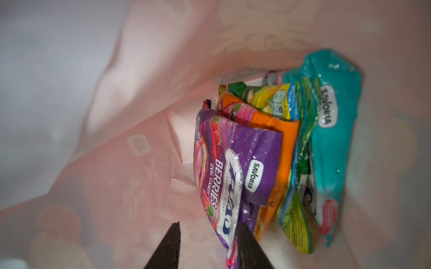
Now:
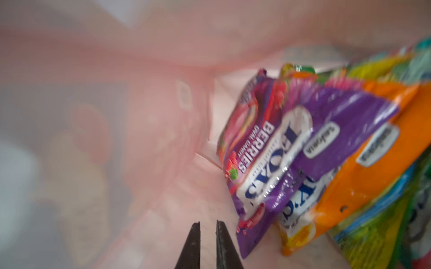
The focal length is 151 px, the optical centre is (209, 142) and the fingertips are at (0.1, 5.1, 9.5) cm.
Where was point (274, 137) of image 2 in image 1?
[225, 172]
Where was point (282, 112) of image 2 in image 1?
[223, 150]
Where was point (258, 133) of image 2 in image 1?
[214, 170]
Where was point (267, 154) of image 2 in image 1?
[225, 189]
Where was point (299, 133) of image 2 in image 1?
[235, 173]
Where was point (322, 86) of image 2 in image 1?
[238, 127]
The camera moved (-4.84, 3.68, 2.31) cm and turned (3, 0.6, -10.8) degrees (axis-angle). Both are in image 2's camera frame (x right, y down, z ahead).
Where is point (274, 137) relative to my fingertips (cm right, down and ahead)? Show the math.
Same point in image 1: (225, 172)
Lens distortion: small
Corrected for the turn = (225, 172) rotated by (-3, -0.6, 10.8) degrees = (217, 183)
Shift in x = 217 − 274 = -57 px
Pixels from centre = 217 − 209 = 8 px
Depth = (focal length × move right − pixels from centre × move ahead) / shift = (151 × (-4.84) − 8 × 2.31) / (-57) = (-730.84 − 18.48) / (-57) = -749.32 / (-57) = 13.1 cm
Right of the camera = (x − centre x) × depth / focal length = (274 − 209) × 13.1 / 151 = 5.6 cm
Down from the camera = (y − centre y) × depth / focal length = (137 − 142) × 13.1 / 151 = -0.4 cm
From the fingertips = (right, down, depth) − fingertips = (5.6, -0.4, 13.1) − (0.1, 5.1, 9.5) = (5.5, -5.5, 3.6) cm
Would closing now pinch that exact spot? no
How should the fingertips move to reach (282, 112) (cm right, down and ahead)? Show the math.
Same point in image 1: (223, 150)
Lens distortion: small
Corrected for the turn = (223, 150) rotated by (-3, -0.6, 10.8) degrees = (219, 160)
Shift in x = 219 − 282 = -63 px
Pixels from centre = 219 − 209 = 10 px
Depth = (focal length × move right − pixels from centre × move ahead) / shift = (151 × (-4.84) − 10 × 2.31) / (-63) = (-730.84 − 23.1) / (-63) = -753.94 / (-63) = 12.0 cm
Right of the camera ≈ 5.8 cm
Down from the camera ≈ -2.2 cm
From the fingertips = (right, down, depth) − fingertips = (5.8, -2.2, 12.0) − (0.1, 5.1, 9.5) = (5.7, -7.3, 2.5) cm
Would closing now pinch that exact spot? no
